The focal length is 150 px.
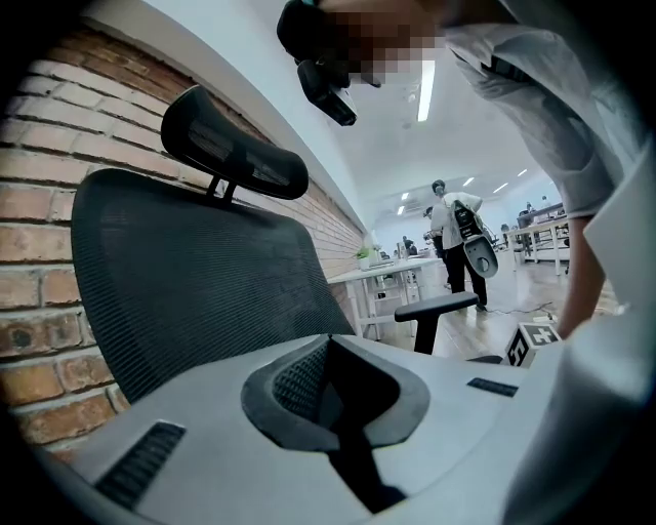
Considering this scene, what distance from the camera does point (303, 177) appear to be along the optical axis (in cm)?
43.2

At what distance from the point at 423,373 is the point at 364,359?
3.0 cm

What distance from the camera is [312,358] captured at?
8.3 centimetres

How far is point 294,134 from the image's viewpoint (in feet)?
2.154

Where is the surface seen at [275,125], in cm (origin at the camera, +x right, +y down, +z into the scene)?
(-25.8, -64.3, 56.9)

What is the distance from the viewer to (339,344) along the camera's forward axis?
0.295 ft

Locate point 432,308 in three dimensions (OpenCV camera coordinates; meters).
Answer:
(0.308, 0.142, 0.406)

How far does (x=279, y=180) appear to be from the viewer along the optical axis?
395 mm

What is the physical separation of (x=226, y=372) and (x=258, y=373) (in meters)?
0.017

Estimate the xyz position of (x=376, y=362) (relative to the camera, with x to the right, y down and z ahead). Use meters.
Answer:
(0.024, 0.051, 0.068)

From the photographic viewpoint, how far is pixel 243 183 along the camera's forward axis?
32.4 centimetres

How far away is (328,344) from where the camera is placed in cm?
9.6

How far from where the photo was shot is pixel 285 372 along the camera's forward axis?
65 millimetres

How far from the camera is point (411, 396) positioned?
0.043 meters
